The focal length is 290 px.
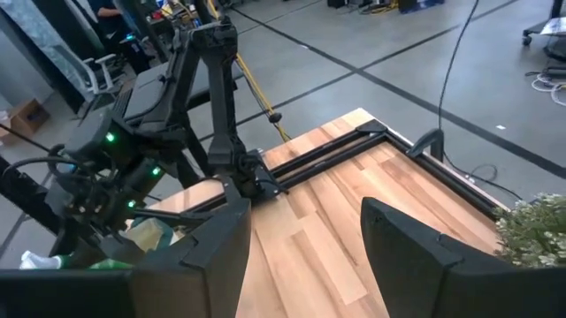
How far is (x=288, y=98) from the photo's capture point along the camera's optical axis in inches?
118.38

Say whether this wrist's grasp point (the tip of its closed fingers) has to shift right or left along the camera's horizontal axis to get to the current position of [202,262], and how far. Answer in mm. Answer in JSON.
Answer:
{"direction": "left", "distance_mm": 27}

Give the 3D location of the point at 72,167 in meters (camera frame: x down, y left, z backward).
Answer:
(0.008, 0.267, -0.367)

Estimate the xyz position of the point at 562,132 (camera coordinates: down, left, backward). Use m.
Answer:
(-0.164, -1.635, -1.646)

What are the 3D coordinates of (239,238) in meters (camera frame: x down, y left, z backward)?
(0.022, 0.012, -0.082)

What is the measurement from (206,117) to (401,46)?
229.4 centimetres

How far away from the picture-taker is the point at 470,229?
493mm

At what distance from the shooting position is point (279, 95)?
10.293 feet

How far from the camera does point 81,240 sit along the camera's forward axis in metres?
0.393

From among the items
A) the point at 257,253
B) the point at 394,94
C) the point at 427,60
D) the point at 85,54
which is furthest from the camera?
the point at 85,54

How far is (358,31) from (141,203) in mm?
4104

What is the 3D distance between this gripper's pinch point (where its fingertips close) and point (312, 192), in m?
0.567

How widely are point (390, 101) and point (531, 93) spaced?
92.8 cm

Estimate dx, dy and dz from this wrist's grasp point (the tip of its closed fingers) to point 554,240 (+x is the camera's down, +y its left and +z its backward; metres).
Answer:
(0.058, -0.253, -0.165)

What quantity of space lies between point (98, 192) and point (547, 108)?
2.464m

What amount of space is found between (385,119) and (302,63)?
173.8 cm

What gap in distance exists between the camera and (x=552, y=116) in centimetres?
176.3

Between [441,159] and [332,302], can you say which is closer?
[332,302]

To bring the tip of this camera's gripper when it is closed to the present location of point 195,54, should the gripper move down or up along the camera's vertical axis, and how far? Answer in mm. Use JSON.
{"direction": "up", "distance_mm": 214}

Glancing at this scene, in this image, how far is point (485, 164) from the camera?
64.73 inches

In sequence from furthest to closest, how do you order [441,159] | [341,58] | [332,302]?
1. [341,58]
2. [441,159]
3. [332,302]

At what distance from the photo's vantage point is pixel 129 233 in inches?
20.67

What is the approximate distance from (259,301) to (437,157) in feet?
1.630

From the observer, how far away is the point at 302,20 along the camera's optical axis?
16.761ft

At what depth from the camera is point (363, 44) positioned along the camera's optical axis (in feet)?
11.437

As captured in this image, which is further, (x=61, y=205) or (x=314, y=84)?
(x=314, y=84)

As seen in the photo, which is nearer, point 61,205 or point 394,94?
point 61,205
